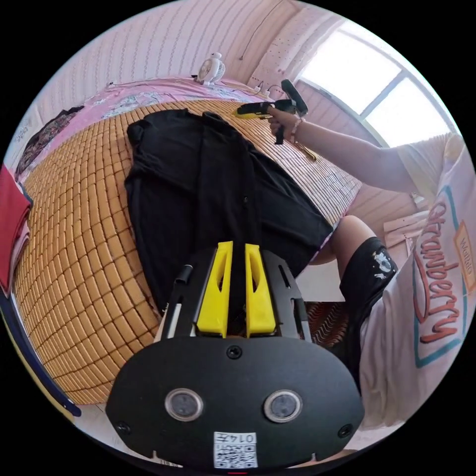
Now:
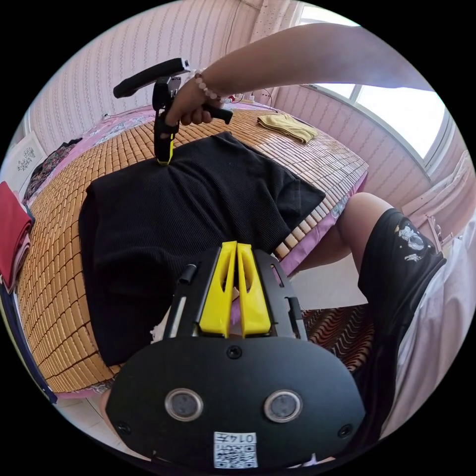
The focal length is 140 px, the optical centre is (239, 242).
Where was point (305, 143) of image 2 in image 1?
[315, 159]
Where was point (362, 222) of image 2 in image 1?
[349, 241]
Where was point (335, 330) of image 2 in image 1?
[319, 318]
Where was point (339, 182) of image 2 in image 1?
[337, 204]
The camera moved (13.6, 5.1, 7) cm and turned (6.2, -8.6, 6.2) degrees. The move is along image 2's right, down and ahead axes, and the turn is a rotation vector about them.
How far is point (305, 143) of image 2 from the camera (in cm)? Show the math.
In image 1: (315, 159)
Lens distortion: too large to triangulate
Depth ≈ 52.1 cm
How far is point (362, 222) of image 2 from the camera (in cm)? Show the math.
In image 1: (349, 241)
Lens distortion: too large to triangulate
Depth ≈ 31.6 cm
